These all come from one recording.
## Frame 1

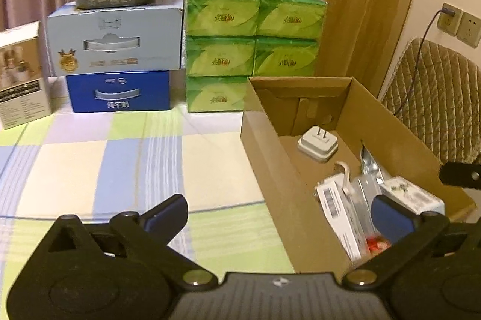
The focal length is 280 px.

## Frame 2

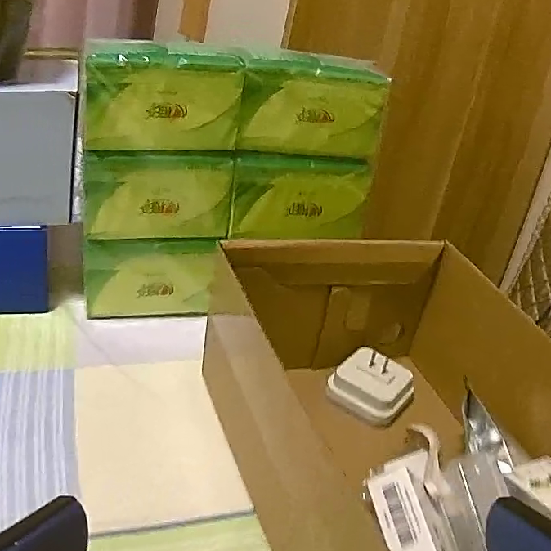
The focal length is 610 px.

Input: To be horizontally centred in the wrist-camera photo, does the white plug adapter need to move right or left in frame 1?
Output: left
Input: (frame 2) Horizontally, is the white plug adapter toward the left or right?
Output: right
